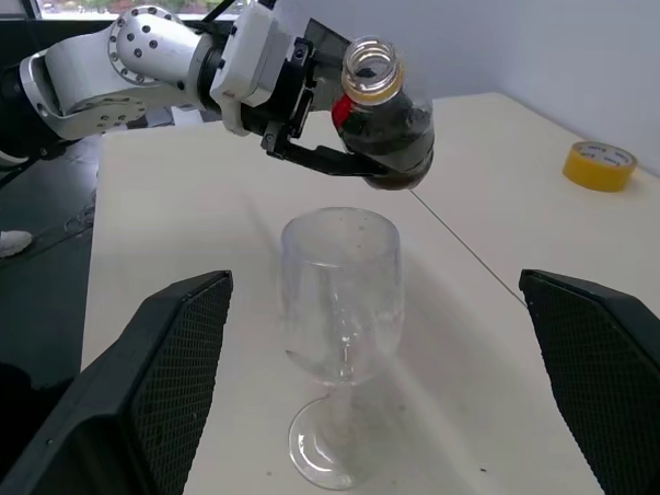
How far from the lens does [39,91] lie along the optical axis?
293 millimetres

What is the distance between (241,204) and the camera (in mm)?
561

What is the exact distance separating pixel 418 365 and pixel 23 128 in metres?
0.360

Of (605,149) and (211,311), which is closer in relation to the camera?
(211,311)

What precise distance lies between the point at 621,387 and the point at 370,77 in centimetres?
18.8

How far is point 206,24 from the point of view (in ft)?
0.916

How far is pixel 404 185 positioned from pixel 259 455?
8.54 inches

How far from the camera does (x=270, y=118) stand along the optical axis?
0.897 feet

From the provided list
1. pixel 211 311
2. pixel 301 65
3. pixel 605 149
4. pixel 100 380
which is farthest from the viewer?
pixel 605 149

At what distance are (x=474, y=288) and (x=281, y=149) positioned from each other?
277 millimetres

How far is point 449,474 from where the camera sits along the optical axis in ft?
1.009

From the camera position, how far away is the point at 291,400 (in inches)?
13.61

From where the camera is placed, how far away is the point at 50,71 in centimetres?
29.3

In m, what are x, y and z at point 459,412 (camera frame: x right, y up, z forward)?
(0.103, -0.132, 0.347)

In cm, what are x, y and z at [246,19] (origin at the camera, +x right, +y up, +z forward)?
(-4.3, 11.8, 22.1)

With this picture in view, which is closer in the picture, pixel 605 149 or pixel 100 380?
pixel 100 380

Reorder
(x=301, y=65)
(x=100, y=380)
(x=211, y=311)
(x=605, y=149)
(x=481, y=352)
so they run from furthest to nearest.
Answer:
(x=605, y=149)
(x=481, y=352)
(x=301, y=65)
(x=211, y=311)
(x=100, y=380)

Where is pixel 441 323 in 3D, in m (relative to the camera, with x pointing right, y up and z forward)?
(0.108, -0.073, 0.419)

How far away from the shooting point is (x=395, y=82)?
0.218m

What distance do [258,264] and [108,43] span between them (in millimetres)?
251

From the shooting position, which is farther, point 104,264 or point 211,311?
point 104,264

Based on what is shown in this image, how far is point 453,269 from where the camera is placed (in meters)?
0.481

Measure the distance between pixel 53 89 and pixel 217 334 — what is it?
30.1 centimetres
